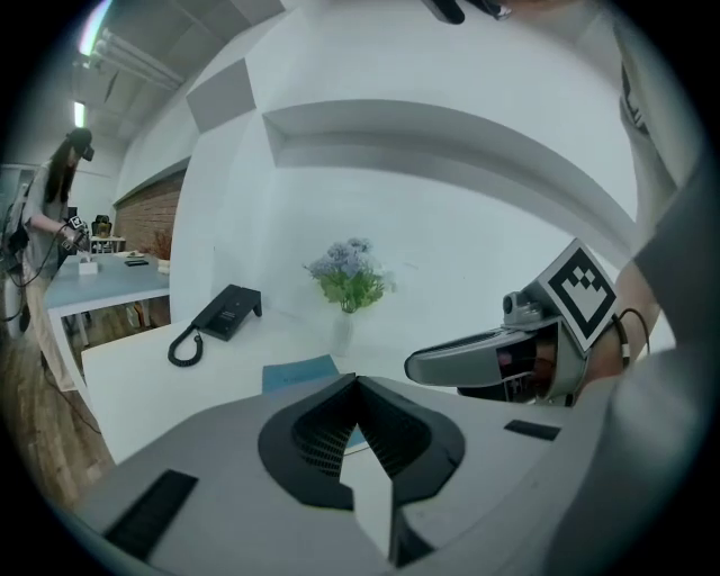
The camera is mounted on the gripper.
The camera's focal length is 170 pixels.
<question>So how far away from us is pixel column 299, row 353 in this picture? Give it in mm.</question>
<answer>410 mm.</answer>
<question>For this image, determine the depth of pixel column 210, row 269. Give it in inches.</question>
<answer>17.1 in.</answer>
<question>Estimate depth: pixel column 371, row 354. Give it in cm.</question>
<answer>49.2 cm.</answer>
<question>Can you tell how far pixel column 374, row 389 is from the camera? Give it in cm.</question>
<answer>8.3 cm.</answer>
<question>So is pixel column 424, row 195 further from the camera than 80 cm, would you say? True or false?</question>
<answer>False.</answer>
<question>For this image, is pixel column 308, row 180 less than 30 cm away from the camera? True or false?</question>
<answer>False.</answer>
